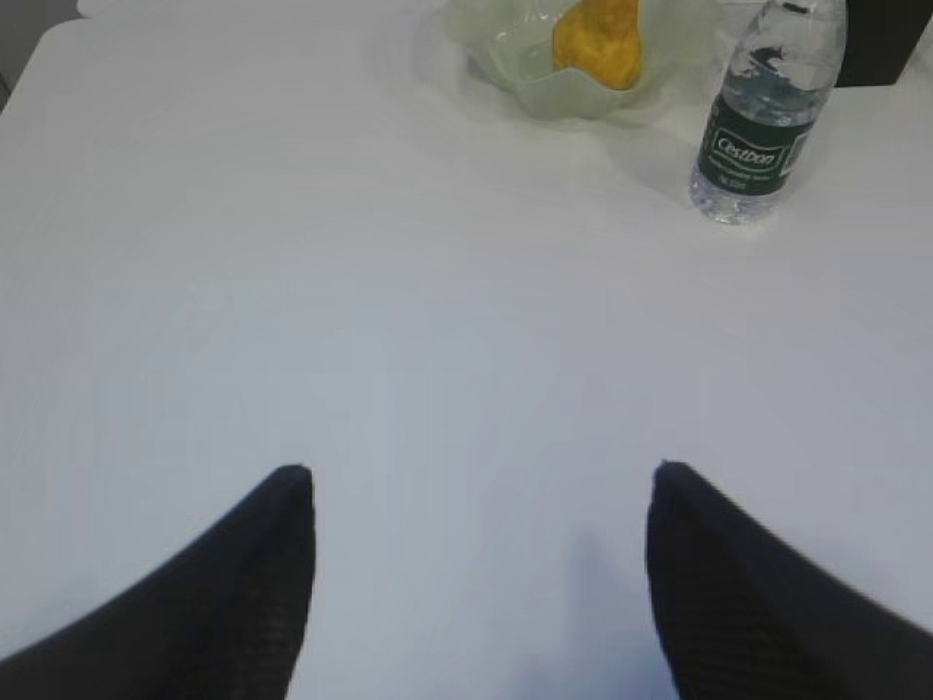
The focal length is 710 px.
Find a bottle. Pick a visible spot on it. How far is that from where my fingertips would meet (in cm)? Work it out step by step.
Where the fingertips would meet: at (481, 514), depth ≈ 12.0 cm
Bottle: at (763, 115), depth ≈ 42.3 cm
Forward = object depth − fingertip depth = 42.3 − 12.0 = 30.3 cm
Right of the fingertips ≈ 17.1 cm
Down from the fingertips ≈ -15.5 cm
Total distance = √(forward² + right² + down²) = √(30.3² + 17.1² + (-15.5)²) = 38.1 cm
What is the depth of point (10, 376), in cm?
40.0
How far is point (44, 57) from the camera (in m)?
0.593
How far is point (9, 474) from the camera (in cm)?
36.4
